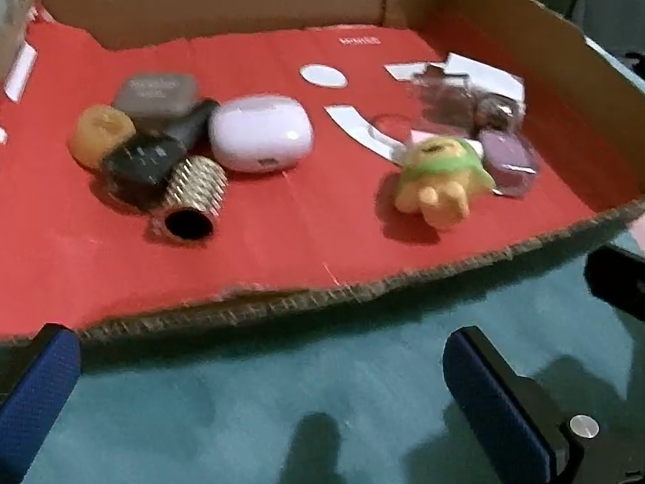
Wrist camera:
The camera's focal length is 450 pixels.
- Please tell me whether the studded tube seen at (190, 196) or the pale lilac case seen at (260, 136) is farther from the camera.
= pale lilac case
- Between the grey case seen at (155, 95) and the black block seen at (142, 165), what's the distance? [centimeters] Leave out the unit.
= 6.5
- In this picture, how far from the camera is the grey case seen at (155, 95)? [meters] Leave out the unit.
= 0.247
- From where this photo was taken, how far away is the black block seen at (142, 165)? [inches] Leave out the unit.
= 7.9
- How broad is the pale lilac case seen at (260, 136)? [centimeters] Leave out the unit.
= 5.2
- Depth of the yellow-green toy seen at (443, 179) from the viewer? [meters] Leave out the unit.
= 0.185
